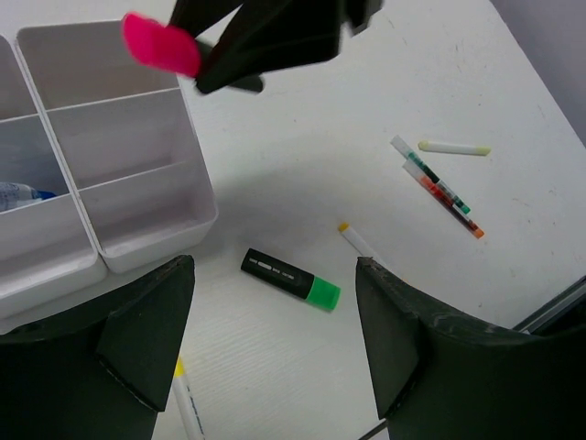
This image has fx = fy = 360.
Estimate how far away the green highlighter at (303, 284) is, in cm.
37.1
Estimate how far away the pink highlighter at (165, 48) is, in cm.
16.7
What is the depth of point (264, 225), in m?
0.39
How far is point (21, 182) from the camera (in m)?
0.28
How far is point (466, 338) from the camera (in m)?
0.07
